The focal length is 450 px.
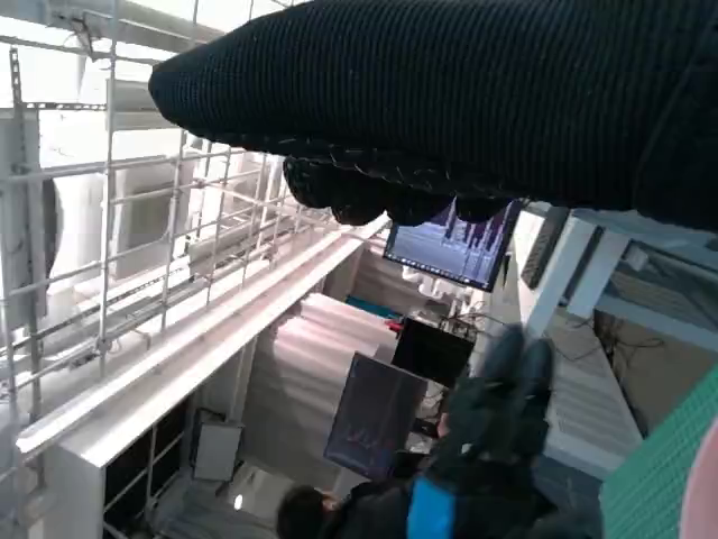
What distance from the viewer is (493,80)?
0.212ft

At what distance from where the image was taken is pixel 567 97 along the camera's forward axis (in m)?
0.062

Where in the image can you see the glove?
(471, 100)

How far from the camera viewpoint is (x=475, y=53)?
65 mm

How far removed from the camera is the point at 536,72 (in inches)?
2.47

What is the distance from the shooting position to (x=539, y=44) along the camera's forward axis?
0.062m

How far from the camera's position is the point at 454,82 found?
2.63 inches
